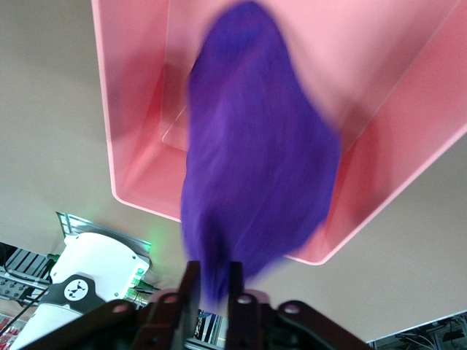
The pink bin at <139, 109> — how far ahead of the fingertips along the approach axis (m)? Roughly 0.129 metres ahead of the tips.
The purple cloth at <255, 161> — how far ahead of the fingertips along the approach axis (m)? Roughly 0.076 metres ahead of the tips.
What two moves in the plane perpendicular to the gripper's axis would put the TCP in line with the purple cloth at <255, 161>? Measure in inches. It's 1.1 inches to the right and 2.5 inches up in the gripper's frame.
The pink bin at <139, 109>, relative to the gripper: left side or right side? My answer: left.
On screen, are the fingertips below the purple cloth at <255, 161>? Yes.
